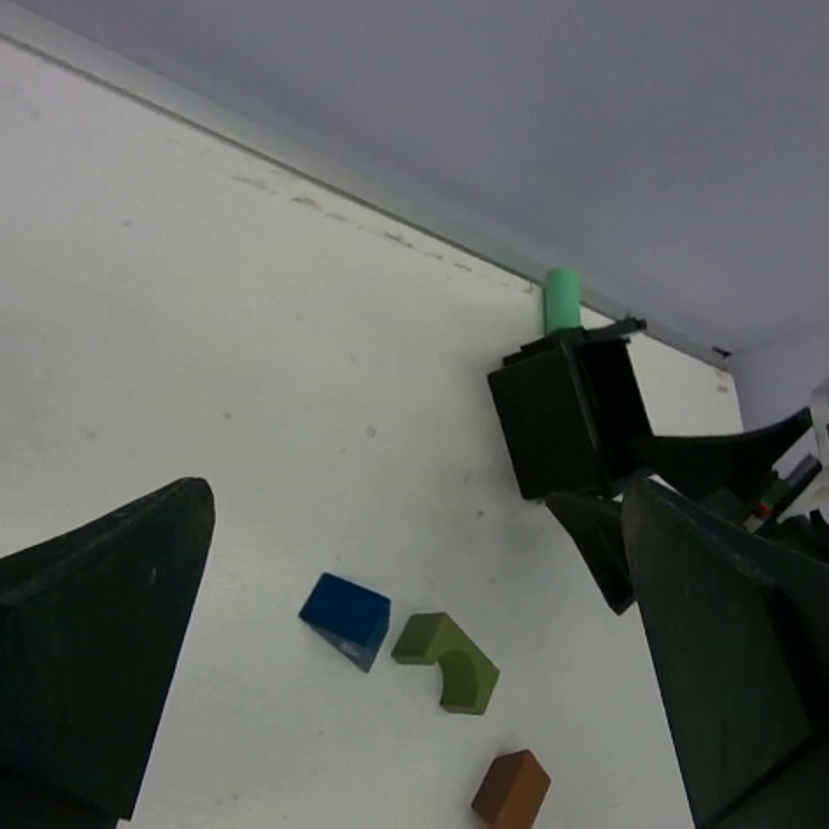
(1) To grab the brown-orange wooden block located at 509,801 from the side while staying clear of the blue block located at 349,614, approach from its left or right side, camera's view?
Solution: right
(2) Putting the blue block located at 349,614 and the brown-orange wooden block located at 509,801 in a lunchbox without changing their sideways order in the image, on which side does the brown-orange wooden block located at 509,801 end up: right or left?
Solution: right
(3) If the photo were flipped upside down, which of the brown-orange wooden block located at 509,801 or the blue block located at 349,614 would end up nearer the top edge?
Solution: the brown-orange wooden block
